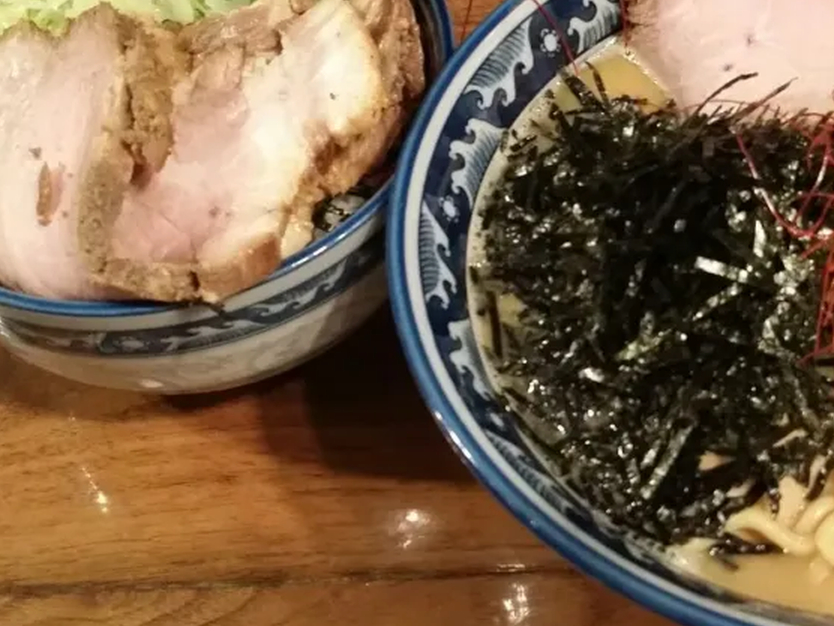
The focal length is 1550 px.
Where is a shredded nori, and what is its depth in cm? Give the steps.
Location: (666, 308)
Opposite edges: (581, 83), (738, 551)
Size in pixels = √((738 − 581)² + (551 − 83)²) = 494 px
Actual size ≈ 10.6 cm
Distance from the camera = focal length × actual size / size in pixels = 1550 × 10.6 / 494 = 33.3 cm
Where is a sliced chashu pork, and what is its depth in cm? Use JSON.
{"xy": [825, 24], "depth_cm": 37.4}
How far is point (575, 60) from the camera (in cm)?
38.3
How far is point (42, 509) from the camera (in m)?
0.349
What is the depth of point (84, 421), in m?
0.363
